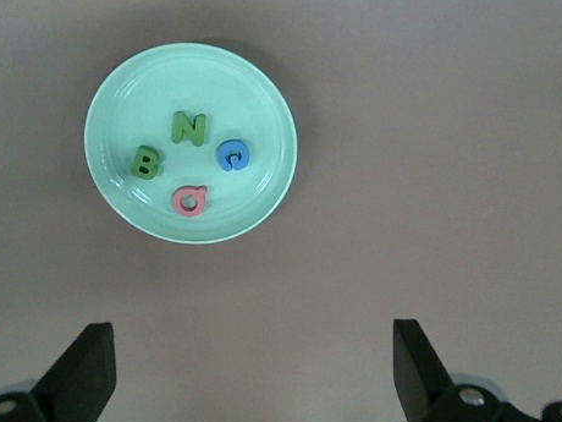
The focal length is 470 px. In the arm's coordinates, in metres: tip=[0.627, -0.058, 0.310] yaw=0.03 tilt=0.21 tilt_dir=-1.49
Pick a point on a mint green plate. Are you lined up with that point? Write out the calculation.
Mint green plate: at (197, 78)
Where the gripper would land: (266, 116)
Error right in the image ≈ -0.064 m
Error up in the image ≈ 0.037 m
Image right, in the arm's axes = (cos(yaw), sin(yaw)) = (cos(0.03), sin(0.03)) = (1.000, 0.030)
Image up, in the arm's axes = (-sin(yaw), cos(yaw)) = (-0.030, 1.000)
Move = error right × image right + error up × image up = -0.064 × (1.000, 0.030) + 0.037 × (-0.030, 1.000) = (-0.065, 0.035) m
Goal = tip + move = (0.627, -0.058) + (-0.065, 0.035) = (0.562, -0.023) m
Distance to move = √((-0.065)² + 0.035²) = 0.074 m
Lined up (within 0.02 m)? 0.074 ≥ 0.02, so no
